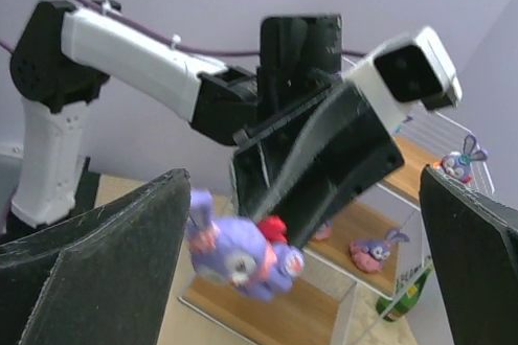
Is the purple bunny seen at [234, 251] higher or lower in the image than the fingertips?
In the image, the purple bunny seen at [234, 251] appears lower than the fingertips.

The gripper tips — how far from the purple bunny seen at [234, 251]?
Distance is 5.8 centimetres.

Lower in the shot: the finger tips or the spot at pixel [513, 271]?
In the shot, the spot at pixel [513, 271] appears lower than the finger tips.

